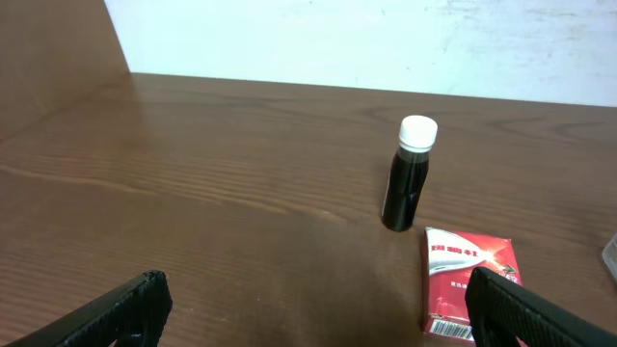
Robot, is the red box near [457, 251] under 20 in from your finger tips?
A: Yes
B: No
A
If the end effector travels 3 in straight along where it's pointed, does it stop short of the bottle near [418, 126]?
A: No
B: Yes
B
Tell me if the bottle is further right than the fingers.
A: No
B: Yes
B
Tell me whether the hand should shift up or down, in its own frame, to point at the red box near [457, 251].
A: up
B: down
B
